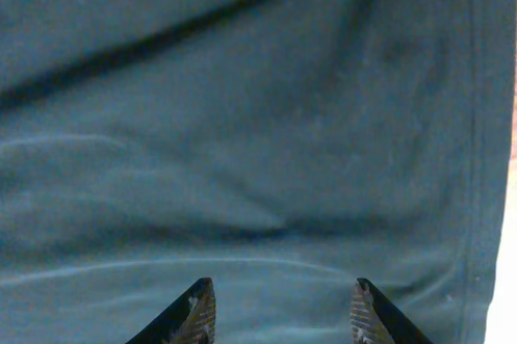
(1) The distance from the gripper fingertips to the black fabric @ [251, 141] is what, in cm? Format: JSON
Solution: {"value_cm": 11.3}
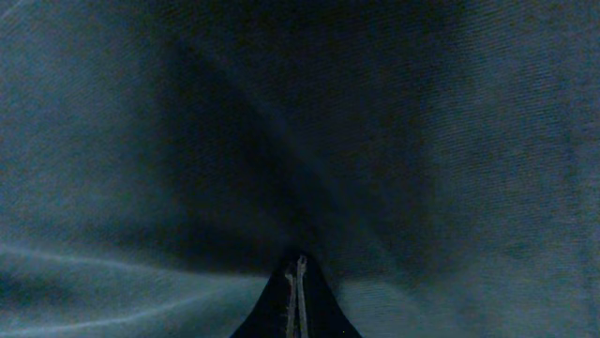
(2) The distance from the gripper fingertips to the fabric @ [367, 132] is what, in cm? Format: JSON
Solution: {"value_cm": 5.0}
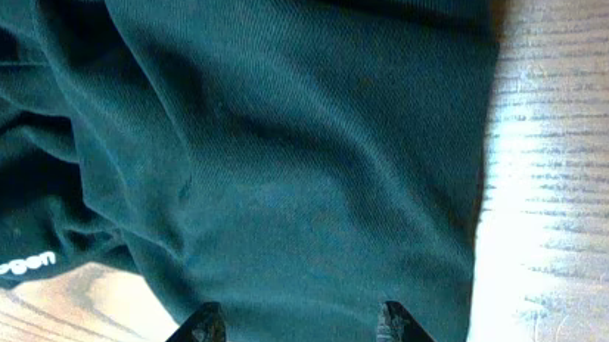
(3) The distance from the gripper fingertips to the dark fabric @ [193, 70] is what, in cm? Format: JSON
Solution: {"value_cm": 9.8}
